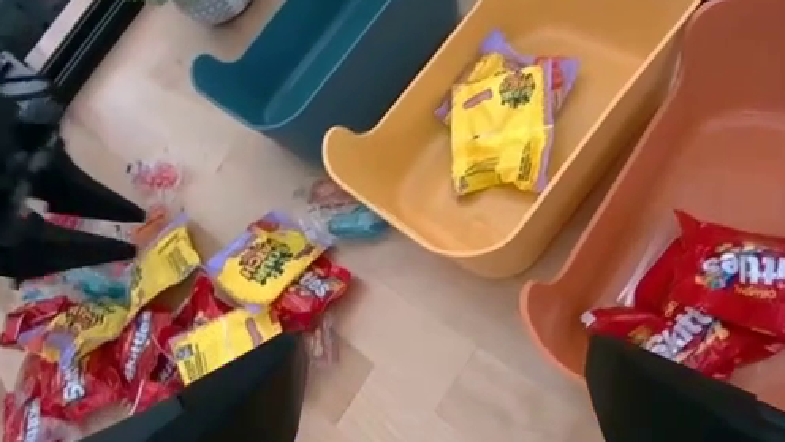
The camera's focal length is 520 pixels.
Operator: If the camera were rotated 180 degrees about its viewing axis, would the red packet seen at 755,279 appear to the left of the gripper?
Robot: yes
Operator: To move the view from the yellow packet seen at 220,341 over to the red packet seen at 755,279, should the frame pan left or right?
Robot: right
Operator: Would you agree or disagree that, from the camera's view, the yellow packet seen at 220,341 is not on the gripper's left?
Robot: disagree
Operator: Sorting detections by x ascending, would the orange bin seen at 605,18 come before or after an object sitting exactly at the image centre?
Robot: after
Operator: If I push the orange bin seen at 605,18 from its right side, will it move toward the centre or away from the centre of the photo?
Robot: toward the centre
